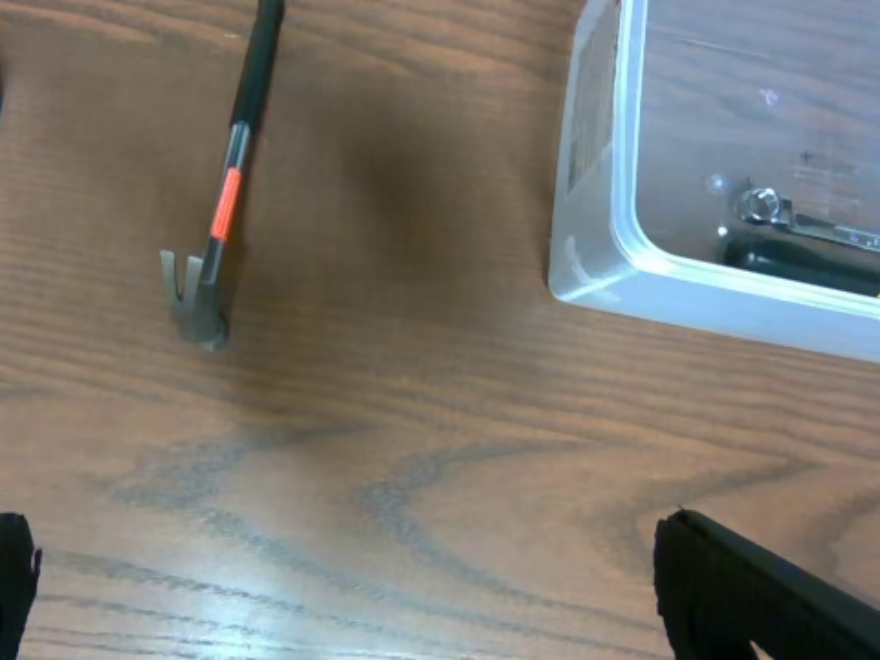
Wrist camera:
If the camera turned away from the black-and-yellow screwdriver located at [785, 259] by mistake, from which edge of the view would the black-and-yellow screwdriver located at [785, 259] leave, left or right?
right
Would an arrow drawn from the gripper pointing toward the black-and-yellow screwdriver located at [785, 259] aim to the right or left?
right
